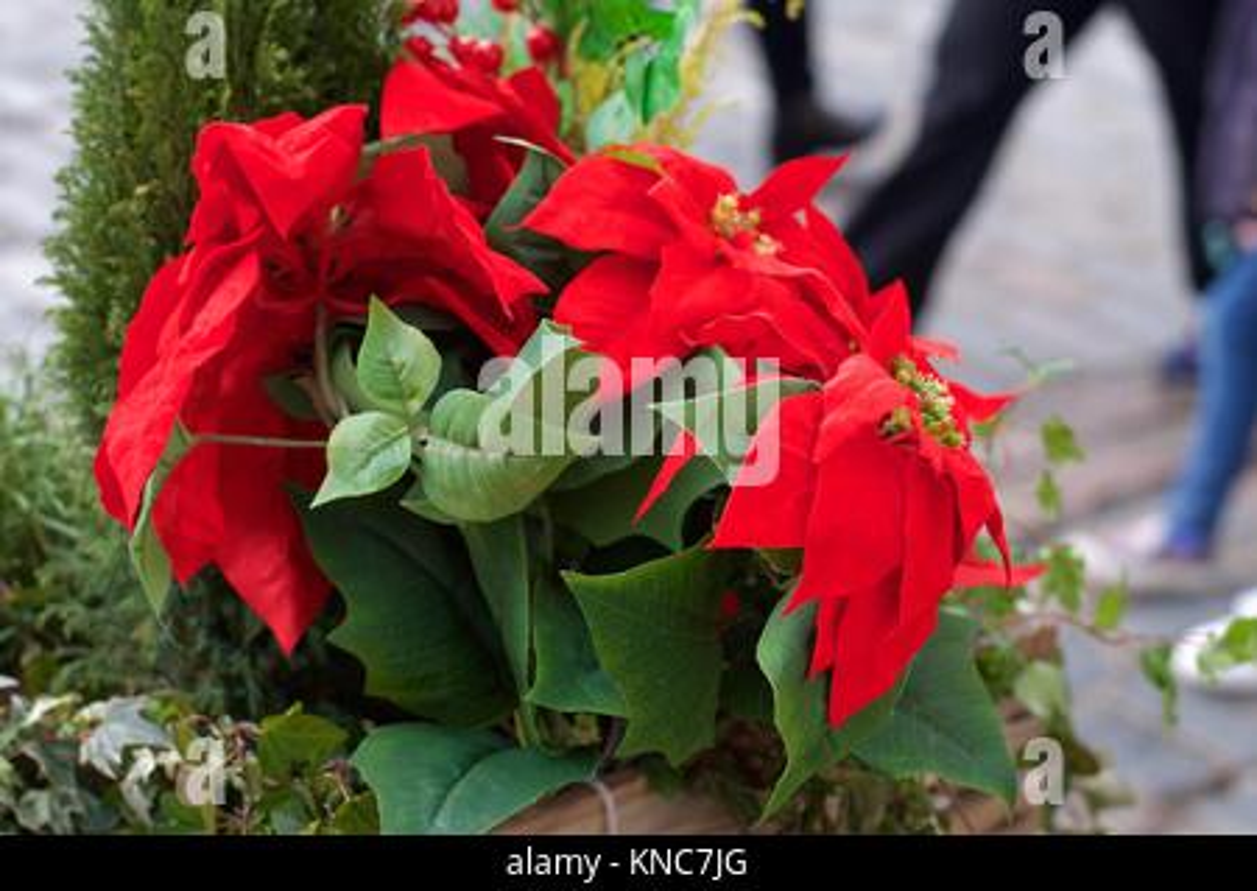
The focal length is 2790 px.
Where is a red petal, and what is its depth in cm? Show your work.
Pixel: (777, 487)
Opposite edges: (752, 546), (808, 395)
Apparent size = sqrt((808 - 752)**2 + (546 - 395)**2) = 161 px
Actual size ~ 7.7 cm
Distance from the camera = focal length * actual size / apparent size = 2790 * 7.7 / 161 = 133.4 cm
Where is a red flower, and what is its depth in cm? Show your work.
Pixel: (266, 325)
Opposite edges: (171, 560), (361, 113)
Apparent size = sqrt((361 - 171)**2 + (560 - 113)**2) = 486 px
Actual size ~ 25.7 cm
Distance from the camera = focal length * actual size / apparent size = 2790 * 25.7 / 486 = 147.5 cm
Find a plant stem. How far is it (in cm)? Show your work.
Pixel: (261, 442)
Opposite edges: (194, 439), (325, 445)
Apparent size = sqrt((325 - 194)**2 + (445 - 439)**2) = 131 px
Actual size ~ 6.9 cm
Distance from the camera = focal length * actual size / apparent size = 2790 * 6.9 / 131 = 147.0 cm
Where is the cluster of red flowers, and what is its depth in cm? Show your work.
Pixel: (627, 303)
Opposite edges: (166, 269), (970, 437)
Apparent size = sqrt((970 - 166)**2 + (437 - 269)**2) = 821 px
Actual size ~ 42.9 cm
Distance from the camera = focal length * actual size / apparent size = 2790 * 42.9 / 821 = 145.8 cm
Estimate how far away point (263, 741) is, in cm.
149.6
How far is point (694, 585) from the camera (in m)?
1.443
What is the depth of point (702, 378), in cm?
141.9
